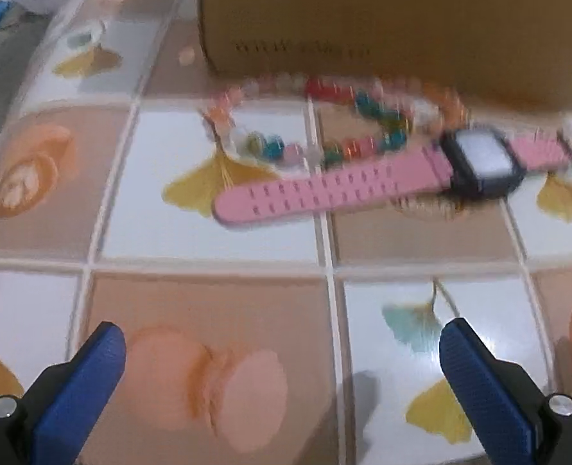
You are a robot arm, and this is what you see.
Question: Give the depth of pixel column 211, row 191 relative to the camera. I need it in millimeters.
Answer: 167

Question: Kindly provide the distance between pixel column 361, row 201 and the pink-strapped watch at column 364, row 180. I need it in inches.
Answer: 0.5

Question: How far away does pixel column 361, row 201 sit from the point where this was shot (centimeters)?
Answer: 16.9

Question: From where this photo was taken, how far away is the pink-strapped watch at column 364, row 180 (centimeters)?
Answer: 17.4

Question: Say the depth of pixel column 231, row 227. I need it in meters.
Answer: 0.158

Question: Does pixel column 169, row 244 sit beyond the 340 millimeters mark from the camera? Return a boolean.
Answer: false

